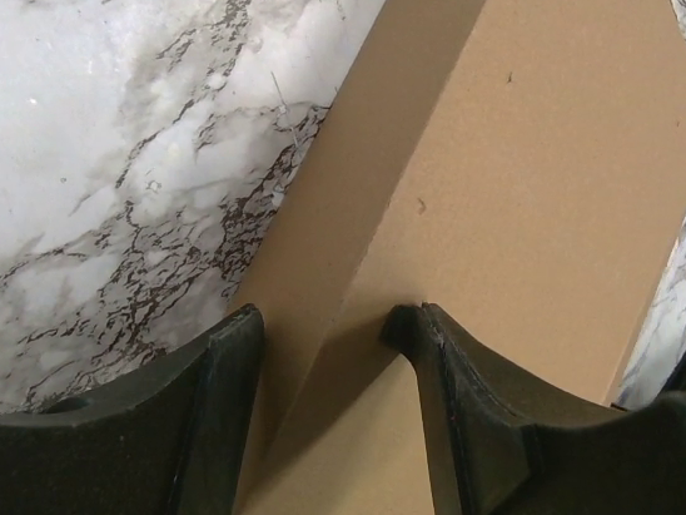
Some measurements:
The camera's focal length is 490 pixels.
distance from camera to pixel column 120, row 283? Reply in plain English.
The estimated depth of pixel column 120, row 283 from the camera is 0.156 m.
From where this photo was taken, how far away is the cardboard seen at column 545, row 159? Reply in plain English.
From the lens, the cardboard seen at column 545, row 159 is about 0.172 m away.
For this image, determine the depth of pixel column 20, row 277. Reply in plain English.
The z-distance from the camera to pixel column 20, row 277 is 0.140 m.
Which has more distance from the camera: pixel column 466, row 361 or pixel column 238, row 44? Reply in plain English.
Of pixel column 238, row 44 and pixel column 466, row 361, the camera is farther from pixel column 238, row 44.
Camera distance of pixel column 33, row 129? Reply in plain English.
From where the picture was taken, pixel column 33, row 129 is about 0.135 m away.
